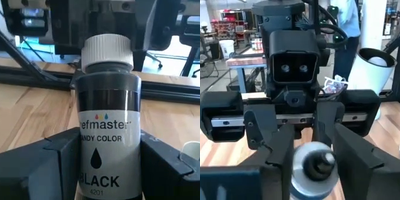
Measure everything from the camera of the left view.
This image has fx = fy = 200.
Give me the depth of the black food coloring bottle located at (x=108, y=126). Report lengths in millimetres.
85 millimetres.

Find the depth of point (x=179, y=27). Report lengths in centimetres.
16.1 centimetres.

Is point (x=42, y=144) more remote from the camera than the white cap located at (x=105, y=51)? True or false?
False.

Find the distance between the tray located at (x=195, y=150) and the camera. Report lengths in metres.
0.257 metres.

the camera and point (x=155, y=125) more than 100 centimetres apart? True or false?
False.

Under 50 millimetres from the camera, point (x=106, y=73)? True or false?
False.

